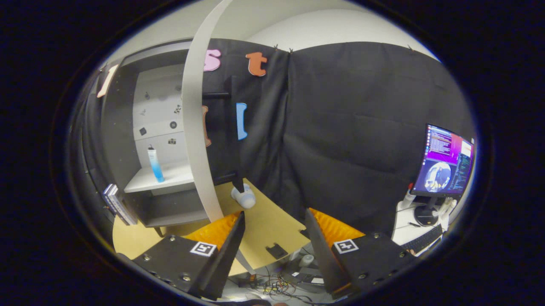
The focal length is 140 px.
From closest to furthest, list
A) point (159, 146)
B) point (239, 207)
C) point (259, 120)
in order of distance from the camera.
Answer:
1. point (159, 146)
2. point (239, 207)
3. point (259, 120)

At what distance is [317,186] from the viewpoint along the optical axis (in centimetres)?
106.0

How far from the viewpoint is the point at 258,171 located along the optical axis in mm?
1203

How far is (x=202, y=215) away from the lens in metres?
0.45

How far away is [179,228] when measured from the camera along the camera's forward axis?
46.3 centimetres

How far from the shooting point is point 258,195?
851 mm

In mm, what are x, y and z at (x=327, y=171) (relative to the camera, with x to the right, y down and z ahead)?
(378, 105, 967)

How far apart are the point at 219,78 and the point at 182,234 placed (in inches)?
41.22

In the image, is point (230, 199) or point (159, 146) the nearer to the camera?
point (159, 146)

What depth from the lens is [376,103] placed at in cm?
60.1

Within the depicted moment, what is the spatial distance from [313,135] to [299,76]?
1.902 ft

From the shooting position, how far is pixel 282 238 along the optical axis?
50.5 cm

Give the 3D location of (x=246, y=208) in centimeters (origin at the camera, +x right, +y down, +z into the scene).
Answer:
(-16.0, 31.5, 70.4)

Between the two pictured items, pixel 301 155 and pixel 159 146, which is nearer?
pixel 159 146

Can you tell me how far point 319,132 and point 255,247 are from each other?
891 mm

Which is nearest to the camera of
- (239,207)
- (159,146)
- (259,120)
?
(159,146)

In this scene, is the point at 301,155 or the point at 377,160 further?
the point at 301,155

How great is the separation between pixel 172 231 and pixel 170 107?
2.257 ft

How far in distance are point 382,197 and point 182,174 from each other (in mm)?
1089

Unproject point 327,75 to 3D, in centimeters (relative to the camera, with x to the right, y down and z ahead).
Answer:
(36.4, -68.1, 77.1)

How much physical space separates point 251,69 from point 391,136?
3.507 feet

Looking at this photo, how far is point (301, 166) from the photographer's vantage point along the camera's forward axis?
3.732 ft

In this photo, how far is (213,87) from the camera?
735mm
